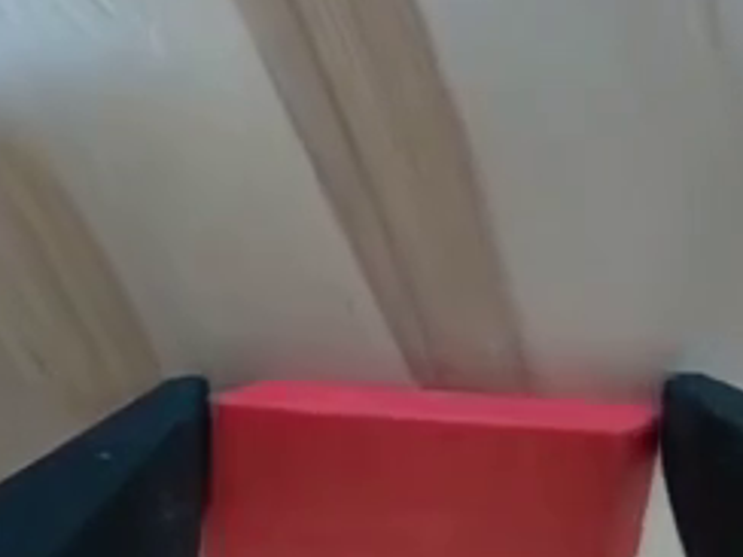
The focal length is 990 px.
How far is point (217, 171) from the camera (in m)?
0.09
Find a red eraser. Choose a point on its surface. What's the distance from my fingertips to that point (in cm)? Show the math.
Where the fingertips would meet: pixel (439, 427), depth ≈ 11.0 cm
Red eraser: pixel (379, 479), depth ≈ 9.7 cm
Ahead = object depth - fingertip depth = 9.7 - 11.0 = -1.3 cm
Right of the fingertips ≈ -0.7 cm
Down from the fingertips ≈ 0.3 cm
Total distance = √(ahead² + right² + down²) = √((-1.3)² + (-0.7)² + 0.3²) = 1.5 cm
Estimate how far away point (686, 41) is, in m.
0.09
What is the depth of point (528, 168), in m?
0.09
